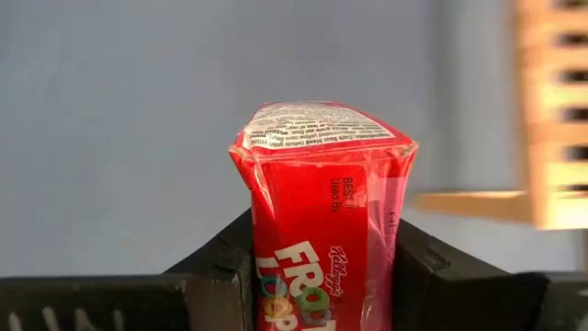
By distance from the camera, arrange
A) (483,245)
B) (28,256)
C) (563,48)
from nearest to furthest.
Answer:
1. (563,48)
2. (28,256)
3. (483,245)

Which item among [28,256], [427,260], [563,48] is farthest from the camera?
[28,256]

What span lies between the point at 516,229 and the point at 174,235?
1.385ft

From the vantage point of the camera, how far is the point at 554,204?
0.645 feet

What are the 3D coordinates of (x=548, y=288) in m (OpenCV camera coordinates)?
(0.030, 0.015, 0.035)

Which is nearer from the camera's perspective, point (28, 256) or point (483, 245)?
point (28, 256)

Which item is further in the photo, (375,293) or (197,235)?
(197,235)

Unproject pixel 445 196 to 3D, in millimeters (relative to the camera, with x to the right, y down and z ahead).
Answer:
(163, 35, 312)

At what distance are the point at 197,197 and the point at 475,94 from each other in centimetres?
37.2

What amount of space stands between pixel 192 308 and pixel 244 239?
0.034 metres

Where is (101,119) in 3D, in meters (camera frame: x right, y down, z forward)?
(-0.204, -0.046, 0.318)

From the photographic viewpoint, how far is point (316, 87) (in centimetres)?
35.4

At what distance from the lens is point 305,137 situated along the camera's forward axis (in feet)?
0.245

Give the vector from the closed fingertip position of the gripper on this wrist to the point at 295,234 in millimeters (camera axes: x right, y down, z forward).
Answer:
(-9, -2, -41)

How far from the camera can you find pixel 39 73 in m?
0.311

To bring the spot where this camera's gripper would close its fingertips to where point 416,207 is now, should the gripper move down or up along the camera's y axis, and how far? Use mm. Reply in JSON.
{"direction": "down", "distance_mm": 35}

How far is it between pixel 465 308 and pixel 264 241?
0.041m

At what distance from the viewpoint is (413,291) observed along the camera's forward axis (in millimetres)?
66

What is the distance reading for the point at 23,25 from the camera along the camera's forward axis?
12.25 inches

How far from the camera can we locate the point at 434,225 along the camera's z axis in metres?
0.364

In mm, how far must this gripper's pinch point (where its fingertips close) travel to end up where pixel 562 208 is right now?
194

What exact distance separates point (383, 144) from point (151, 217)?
1.015ft

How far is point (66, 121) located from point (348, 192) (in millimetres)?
355

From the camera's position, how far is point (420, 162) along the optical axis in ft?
1.203

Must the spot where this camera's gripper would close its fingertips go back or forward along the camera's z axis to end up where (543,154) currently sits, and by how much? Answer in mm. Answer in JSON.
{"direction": "forward", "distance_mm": 90}

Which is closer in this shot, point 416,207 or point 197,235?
point 197,235

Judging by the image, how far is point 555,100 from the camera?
7.97 inches
